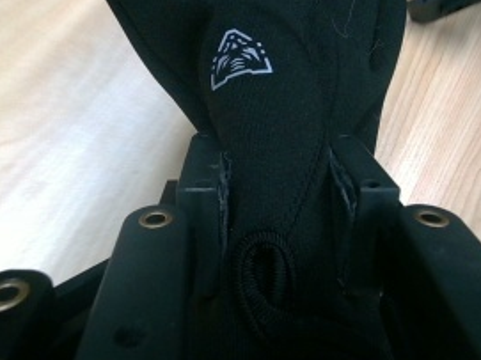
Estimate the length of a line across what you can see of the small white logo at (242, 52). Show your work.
Actual size ≈ 1.4 cm
Edges: (213, 62), (262, 47)
Apparent size = √((262 - 213)² + (62 - 47)²) = 51 px
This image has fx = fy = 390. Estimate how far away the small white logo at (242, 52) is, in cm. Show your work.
Depth = focal length × actual size / apparent size = 390 × 1.4 / 51 = 10.7 cm
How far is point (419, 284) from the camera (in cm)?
6.6
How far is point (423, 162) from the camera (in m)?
0.23
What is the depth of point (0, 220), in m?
0.18
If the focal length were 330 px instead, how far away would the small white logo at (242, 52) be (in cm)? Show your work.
Depth = focal length × actual size / apparent size = 330 × 1.4 / 51 = 9.1 cm
